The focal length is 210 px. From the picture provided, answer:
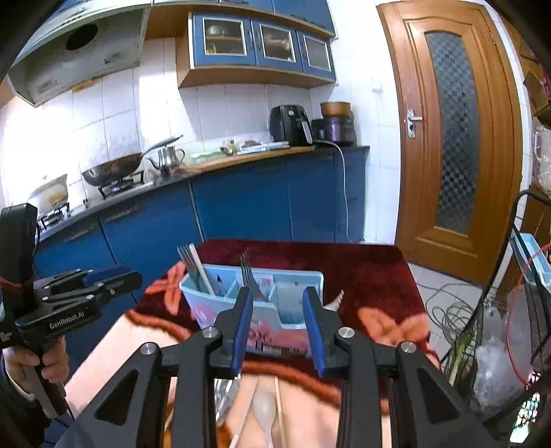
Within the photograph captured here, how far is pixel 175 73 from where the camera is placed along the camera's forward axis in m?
0.87

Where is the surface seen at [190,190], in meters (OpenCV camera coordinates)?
(-0.328, -0.187, 0.748)

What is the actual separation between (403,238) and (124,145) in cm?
186.1

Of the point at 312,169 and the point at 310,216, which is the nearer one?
the point at 312,169

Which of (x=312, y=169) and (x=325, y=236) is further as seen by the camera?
(x=325, y=236)

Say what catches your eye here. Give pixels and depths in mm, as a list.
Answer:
- plastic spoon [263,410]: 191 mm

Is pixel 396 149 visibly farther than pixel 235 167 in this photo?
Yes

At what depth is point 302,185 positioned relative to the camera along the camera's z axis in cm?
108.6

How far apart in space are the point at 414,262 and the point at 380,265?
113.7cm

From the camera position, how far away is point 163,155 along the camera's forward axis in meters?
0.97

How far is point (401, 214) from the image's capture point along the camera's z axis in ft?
4.08

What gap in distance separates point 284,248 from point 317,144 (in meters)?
0.97

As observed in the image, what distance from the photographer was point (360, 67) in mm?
1047

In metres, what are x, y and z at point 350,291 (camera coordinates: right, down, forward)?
(0.137, 0.097, 0.368)

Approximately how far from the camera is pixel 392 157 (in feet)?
4.01

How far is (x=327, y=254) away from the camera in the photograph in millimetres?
494

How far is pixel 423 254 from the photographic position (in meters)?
1.20

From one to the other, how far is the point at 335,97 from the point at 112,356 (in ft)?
6.16
